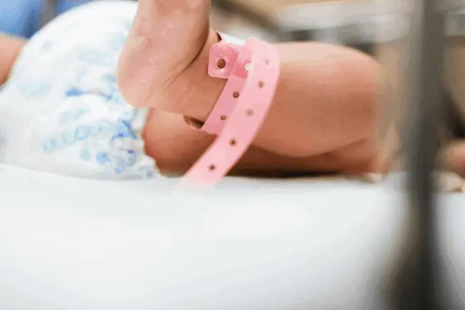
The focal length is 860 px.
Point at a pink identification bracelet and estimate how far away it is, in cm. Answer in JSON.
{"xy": [237, 105], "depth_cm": 38.2}
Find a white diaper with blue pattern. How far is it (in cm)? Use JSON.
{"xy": [71, 100], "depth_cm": 41.5}
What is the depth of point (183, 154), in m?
0.402
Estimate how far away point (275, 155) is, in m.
0.418
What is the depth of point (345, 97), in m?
0.398
